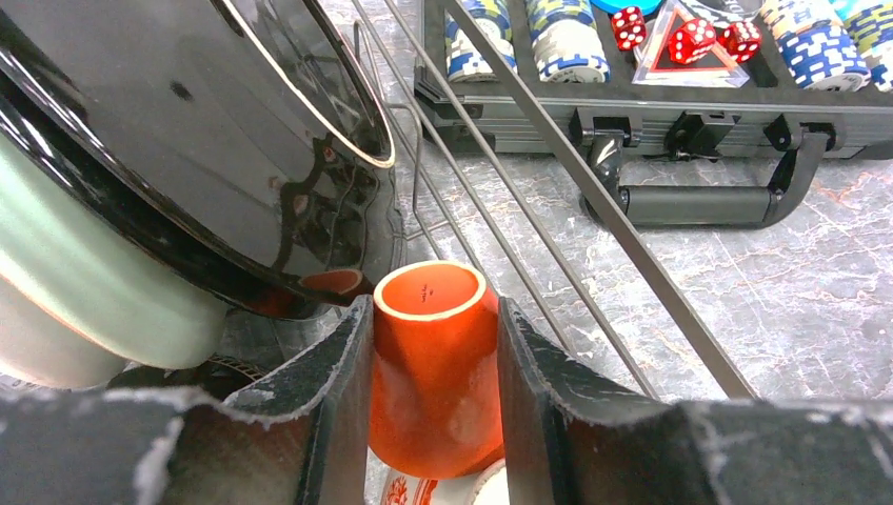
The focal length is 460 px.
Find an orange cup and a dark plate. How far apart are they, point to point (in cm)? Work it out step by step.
Orange cup: at (435, 428), depth ≈ 13.0 cm
Dark plate: at (165, 83), depth ≈ 11.6 cm
Difference across the image ≈ 11.6 cm
Depth difference = 13.0 − 11.6 = 1.4 cm
Distance = √(difference across the image² + depth difference²) = √(11.6² + 1.4²) = 11.7 cm
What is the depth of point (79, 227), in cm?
10.4
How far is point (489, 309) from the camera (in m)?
0.130
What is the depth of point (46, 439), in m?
0.032
